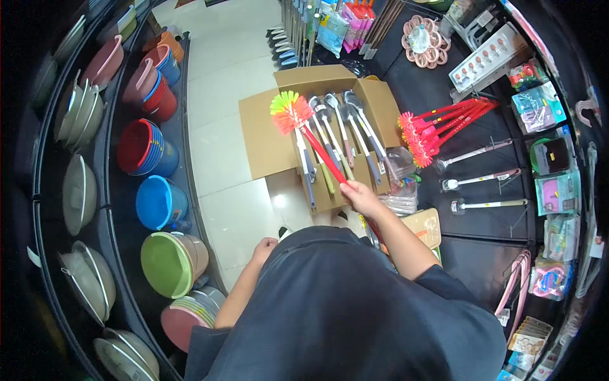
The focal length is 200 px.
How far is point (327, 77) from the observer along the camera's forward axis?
3.117ft

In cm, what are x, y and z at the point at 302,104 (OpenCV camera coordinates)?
(-2.2, -19.4, 40.5)

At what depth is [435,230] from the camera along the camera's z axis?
103.4cm

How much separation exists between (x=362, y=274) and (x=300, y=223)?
114.7cm

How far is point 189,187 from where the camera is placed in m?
1.195

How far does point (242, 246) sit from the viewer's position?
1.333 m

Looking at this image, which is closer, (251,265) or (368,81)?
(251,265)

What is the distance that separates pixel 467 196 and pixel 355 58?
1.154m

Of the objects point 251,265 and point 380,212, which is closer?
point 380,212

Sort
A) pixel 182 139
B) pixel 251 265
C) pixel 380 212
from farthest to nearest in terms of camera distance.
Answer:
1. pixel 182 139
2. pixel 251 265
3. pixel 380 212

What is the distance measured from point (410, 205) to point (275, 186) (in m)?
0.938

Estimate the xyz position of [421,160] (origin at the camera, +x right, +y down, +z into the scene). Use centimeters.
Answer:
(51.4, -14.5, 80.6)

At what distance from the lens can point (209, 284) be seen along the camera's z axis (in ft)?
3.577

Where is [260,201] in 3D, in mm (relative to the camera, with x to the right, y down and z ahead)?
(-371, 73, 1383)

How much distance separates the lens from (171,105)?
108.0cm

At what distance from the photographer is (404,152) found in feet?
3.905

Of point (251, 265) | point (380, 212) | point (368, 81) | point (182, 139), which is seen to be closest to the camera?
point (380, 212)

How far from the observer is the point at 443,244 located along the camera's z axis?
1.071 m

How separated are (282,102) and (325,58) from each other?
119.7 centimetres

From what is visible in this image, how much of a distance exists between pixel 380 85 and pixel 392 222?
874 mm

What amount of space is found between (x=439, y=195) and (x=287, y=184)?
106.0 cm

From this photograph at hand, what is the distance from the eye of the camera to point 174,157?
1101 mm
